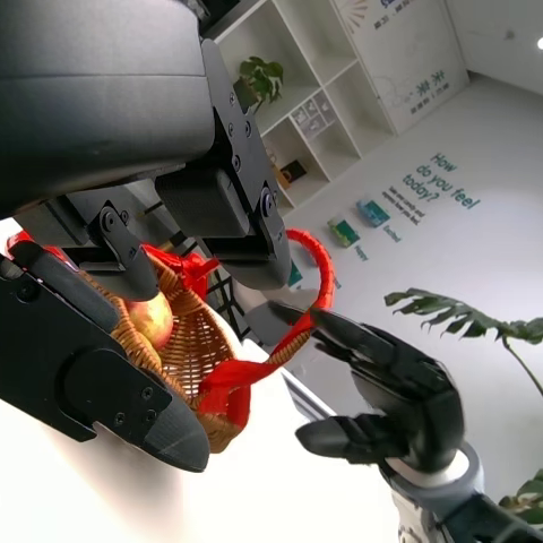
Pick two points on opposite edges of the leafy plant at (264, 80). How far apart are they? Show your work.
Actual span ≈ 38.5 cm
Edge pixels: (254, 56), (273, 101)
Span in the image = √((273 − 254)² + (101 − 56)²) = 49 px
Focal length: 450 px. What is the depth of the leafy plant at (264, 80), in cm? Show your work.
Distance from the camera = focal length × actual span / span in the image = 450 × 38.5 / 49 = 353.6 cm
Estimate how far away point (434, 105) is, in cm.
373.3
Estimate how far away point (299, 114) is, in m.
3.74
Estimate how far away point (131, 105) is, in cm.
7.6
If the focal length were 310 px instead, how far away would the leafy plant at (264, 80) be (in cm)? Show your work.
Distance from the camera = focal length × actual span / span in the image = 310 × 38.5 / 49 = 243.6 cm
